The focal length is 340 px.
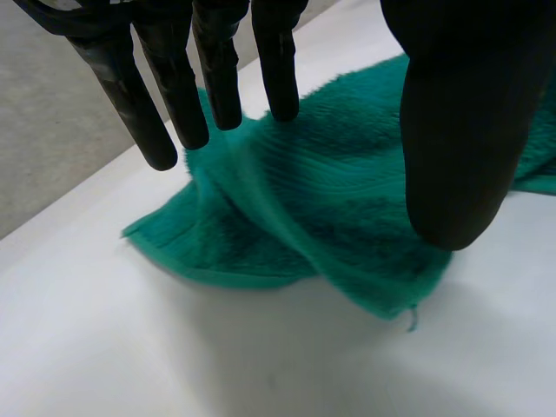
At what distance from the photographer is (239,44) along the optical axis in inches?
26.21

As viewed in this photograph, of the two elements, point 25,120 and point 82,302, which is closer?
point 82,302

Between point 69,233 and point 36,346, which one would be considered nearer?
point 36,346

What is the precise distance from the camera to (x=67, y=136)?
1.673ft

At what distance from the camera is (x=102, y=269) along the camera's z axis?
0.829 ft

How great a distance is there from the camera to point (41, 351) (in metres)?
0.20

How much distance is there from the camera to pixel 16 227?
48.9cm

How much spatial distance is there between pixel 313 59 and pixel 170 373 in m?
0.42

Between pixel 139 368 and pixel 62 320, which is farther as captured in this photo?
pixel 62 320

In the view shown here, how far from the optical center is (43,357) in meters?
0.20

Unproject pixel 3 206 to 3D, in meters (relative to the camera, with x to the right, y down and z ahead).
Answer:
(-0.388, -0.007, 0.475)

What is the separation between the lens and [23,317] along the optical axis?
0.25 meters

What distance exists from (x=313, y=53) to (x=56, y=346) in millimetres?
457

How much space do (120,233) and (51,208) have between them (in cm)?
27.2

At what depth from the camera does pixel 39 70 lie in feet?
1.56

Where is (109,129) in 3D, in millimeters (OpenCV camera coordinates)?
(-272, -132, 546)

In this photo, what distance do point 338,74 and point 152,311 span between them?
295 millimetres
